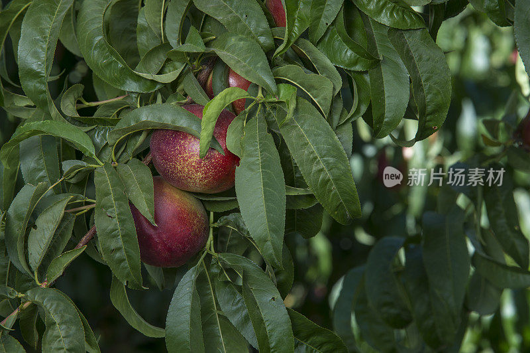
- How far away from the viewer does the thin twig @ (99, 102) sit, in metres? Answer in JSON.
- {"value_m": 0.596}
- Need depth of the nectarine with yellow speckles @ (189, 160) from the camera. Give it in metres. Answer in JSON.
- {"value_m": 0.540}
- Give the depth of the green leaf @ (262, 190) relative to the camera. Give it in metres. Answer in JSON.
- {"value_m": 0.503}
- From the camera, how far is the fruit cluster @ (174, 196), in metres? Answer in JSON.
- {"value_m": 0.571}
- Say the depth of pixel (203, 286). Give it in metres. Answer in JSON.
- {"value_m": 0.574}
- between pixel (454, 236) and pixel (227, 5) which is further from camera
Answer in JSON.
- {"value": "pixel (454, 236)"}
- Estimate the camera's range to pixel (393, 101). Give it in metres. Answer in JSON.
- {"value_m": 0.549}
